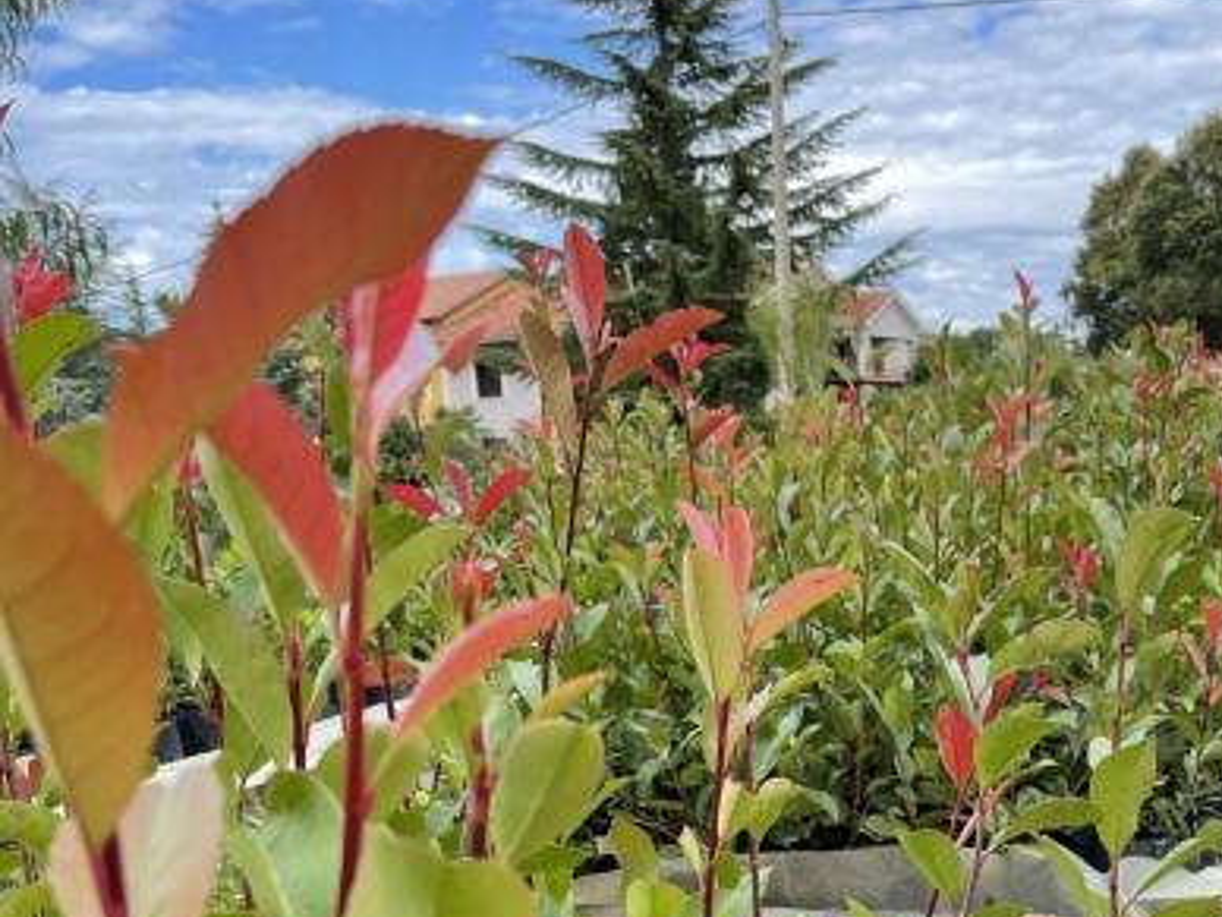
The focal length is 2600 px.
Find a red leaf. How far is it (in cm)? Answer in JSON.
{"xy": [281, 282], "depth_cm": 47.4}
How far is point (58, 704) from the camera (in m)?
0.48
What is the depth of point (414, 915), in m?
0.51
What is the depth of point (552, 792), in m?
0.60
